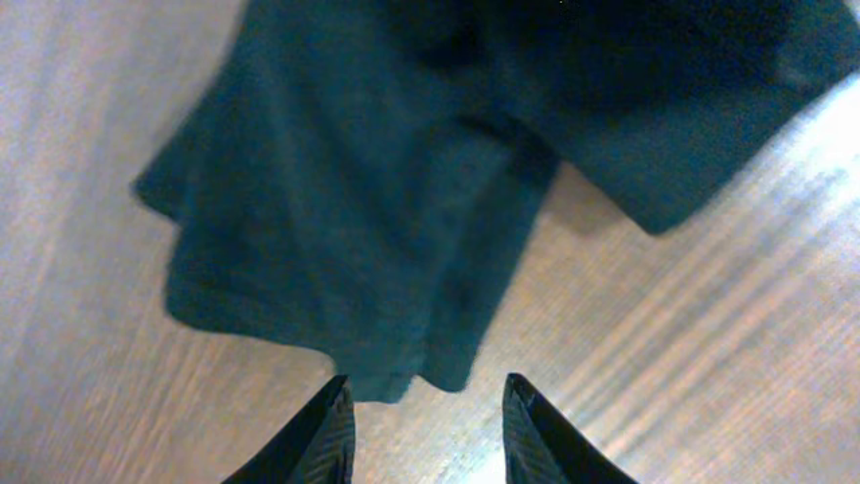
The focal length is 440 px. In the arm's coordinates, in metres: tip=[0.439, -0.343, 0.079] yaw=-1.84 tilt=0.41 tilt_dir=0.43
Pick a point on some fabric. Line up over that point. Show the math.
Fabric: at (347, 176)
Spot straight below the gripper: (482, 303)
Offset right in the image ≈ -0.049 m
Offset up in the image ≈ 0.048 m
Image right, in the arm's axes = (cos(yaw), sin(yaw)) = (cos(-1.84), sin(-1.84)) = (-0.266, -0.964)
Image up, in the arm's axes = (-sin(yaw), cos(yaw)) = (0.964, -0.266)
Move = offset right * image right + offset up * image up = -0.049 * (-0.266, -0.964) + 0.048 * (0.964, -0.266) = (0.059, 0.034) m
New position = tip + move = (0.439, -0.343) + (0.059, 0.034) = (0.498, -0.309) m
Length of the move = sqrt(0.059^2 + 0.034^2) = 0.068 m
Already lined up (within 0.02 m)? 0.068 >= 0.02, so no
